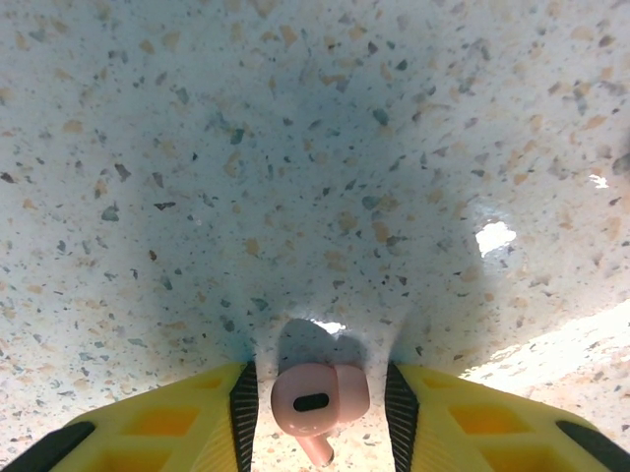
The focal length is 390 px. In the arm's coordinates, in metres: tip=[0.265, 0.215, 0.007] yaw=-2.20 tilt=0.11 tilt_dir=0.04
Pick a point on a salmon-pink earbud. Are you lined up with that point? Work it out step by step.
Salmon-pink earbud: pixel (318, 402)
Where the gripper would land: (322, 382)
Error right in the image ~ 0.000 m
Error up in the image ~ 0.005 m (as if seen from straight overhead; perspective puts the point's pixel below the landing spot)
Image right, in the arm's axes = (cos(yaw), sin(yaw)) = (cos(-2.20), sin(-2.20)) = (-0.589, -0.808)
Image up, in the arm's axes = (-sin(yaw), cos(yaw)) = (0.808, -0.589)
Move = error right * image right + error up * image up = 0.000 * (-0.589, -0.808) + 0.005 * (0.808, -0.589) = (0.004, -0.003) m
New position = tip + move = (0.265, 0.215) + (0.004, -0.003) = (0.269, 0.212) m
Distance to move = sqrt(0.004**2 + (-0.003)**2) = 0.005 m
Lined up (within 0.02 m)? 0.005 < 0.02, so yes
